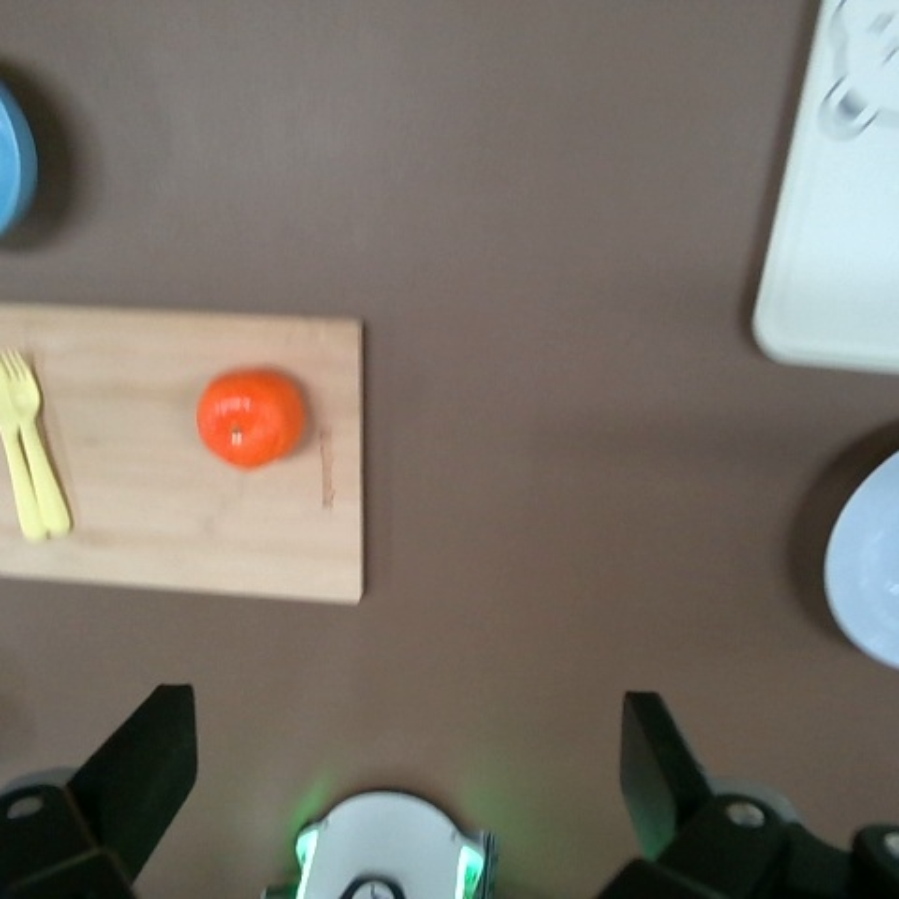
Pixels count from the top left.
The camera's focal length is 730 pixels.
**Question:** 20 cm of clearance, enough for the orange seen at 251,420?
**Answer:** yep

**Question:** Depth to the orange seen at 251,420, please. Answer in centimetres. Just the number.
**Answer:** 51.1

